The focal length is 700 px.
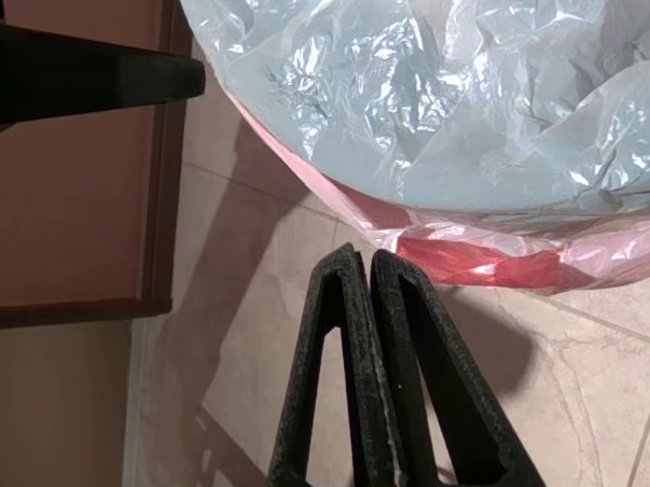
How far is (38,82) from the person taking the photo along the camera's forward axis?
0.21m

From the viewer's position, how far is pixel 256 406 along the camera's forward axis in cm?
71.9

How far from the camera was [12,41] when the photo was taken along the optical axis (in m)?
0.21

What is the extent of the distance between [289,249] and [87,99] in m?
0.46

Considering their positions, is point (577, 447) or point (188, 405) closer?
point (577, 447)

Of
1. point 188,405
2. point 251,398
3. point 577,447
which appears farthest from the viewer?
point 188,405

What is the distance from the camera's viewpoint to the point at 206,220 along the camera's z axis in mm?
800

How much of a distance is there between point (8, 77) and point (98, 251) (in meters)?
0.67

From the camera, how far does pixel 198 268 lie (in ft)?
2.68

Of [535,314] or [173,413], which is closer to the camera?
[535,314]

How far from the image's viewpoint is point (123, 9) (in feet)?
2.64

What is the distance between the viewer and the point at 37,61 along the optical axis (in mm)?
212

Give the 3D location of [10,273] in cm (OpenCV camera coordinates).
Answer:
(-36.1, 3.4, 79.2)

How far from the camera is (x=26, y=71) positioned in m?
0.21

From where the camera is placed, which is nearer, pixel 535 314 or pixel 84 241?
pixel 535 314

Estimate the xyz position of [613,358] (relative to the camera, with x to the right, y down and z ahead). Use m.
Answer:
(0.170, 0.068, 0.406)

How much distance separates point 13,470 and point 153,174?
47.6cm

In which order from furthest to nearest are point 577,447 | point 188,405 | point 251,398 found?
point 188,405, point 251,398, point 577,447

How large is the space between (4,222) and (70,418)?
33.0 cm

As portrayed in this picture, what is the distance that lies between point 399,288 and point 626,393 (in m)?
0.34

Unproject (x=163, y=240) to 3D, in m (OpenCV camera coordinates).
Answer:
(-0.200, -0.002, 0.861)

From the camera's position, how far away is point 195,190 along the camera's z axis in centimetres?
81.9

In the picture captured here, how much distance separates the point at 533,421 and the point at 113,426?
728mm
